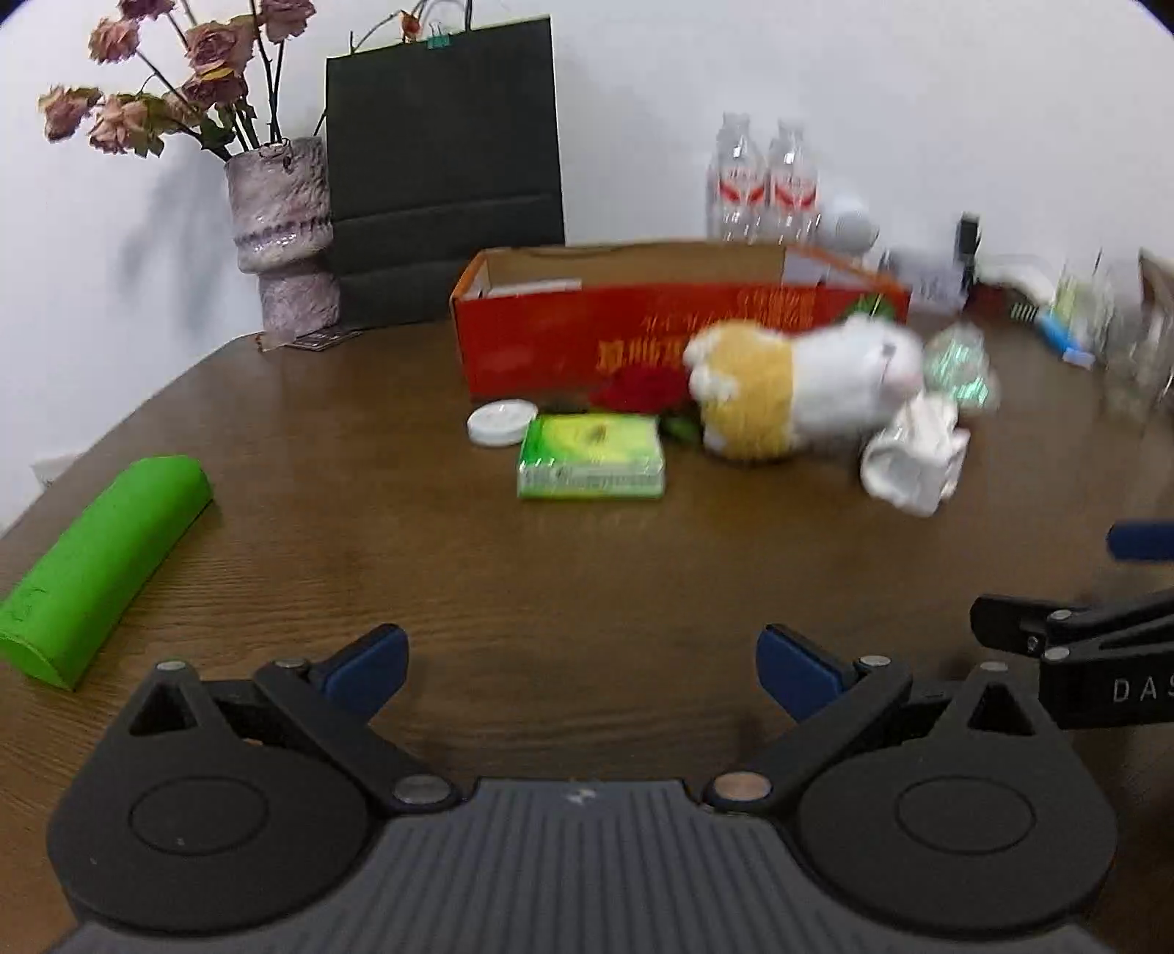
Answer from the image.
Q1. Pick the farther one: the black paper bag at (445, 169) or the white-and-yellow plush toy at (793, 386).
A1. the black paper bag

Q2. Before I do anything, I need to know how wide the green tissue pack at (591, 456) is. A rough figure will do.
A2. 7 cm

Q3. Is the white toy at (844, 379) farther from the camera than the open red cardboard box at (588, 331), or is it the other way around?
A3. the open red cardboard box

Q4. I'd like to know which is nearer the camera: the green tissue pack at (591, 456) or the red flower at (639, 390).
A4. the green tissue pack

